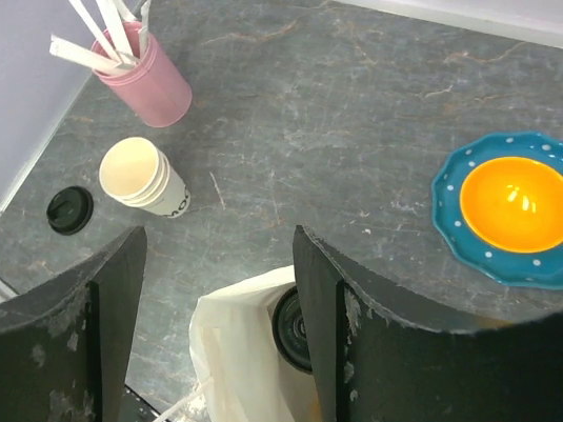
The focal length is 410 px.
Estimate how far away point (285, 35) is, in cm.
72.1
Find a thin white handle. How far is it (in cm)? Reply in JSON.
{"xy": [128, 14], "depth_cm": 64.0}
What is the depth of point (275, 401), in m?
0.43
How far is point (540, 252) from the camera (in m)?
0.47
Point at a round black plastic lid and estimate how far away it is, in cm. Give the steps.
Location: (287, 319)
Edges: (283, 296), (295, 366)
Span in pixels = √((295 − 283)² + (366 − 296)²) = 71 px
Real span ≈ 6.7 cm
Distance = focal length × real span ÷ span in pixels = 410 × 6.7 ÷ 71 = 38.7 cm
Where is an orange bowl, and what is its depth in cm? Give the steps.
Location: (510, 195)
Edges: (511, 157), (511, 250)
Span in pixels = 250 − 157 = 93 px
Real span ≈ 10.9 cm
Distance = focal length × real span ÷ span in pixels = 410 × 10.9 ÷ 93 = 48.1 cm
